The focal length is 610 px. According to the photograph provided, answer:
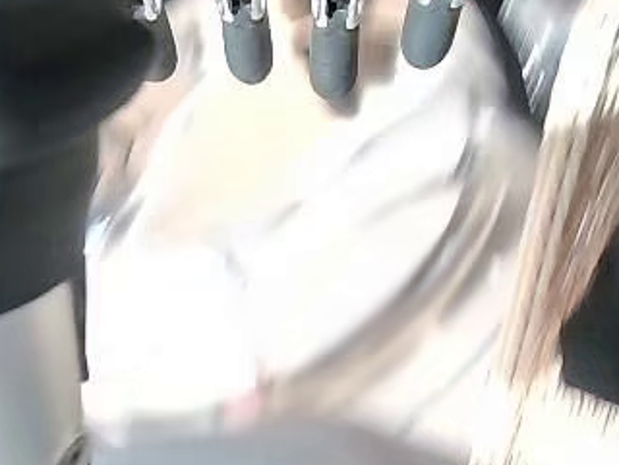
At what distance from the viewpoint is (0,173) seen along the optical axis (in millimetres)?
54

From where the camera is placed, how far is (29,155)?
0.05 meters

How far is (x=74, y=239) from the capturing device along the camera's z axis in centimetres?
6.6

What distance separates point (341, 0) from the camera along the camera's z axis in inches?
6.39

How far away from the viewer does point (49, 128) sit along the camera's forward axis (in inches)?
2.13

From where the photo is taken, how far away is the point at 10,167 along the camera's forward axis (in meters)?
0.05
